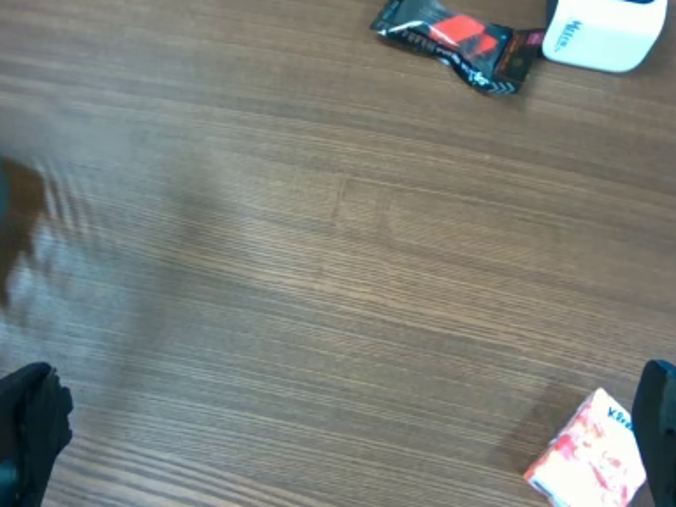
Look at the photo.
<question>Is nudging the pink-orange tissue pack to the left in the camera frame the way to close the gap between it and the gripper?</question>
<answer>yes</answer>
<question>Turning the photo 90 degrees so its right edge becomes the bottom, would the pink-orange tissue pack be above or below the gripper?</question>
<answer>below</answer>
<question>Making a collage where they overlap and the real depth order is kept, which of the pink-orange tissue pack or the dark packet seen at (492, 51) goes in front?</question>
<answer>the pink-orange tissue pack</answer>
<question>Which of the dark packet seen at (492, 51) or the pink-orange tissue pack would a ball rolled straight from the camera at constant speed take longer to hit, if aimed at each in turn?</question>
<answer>the dark packet</answer>
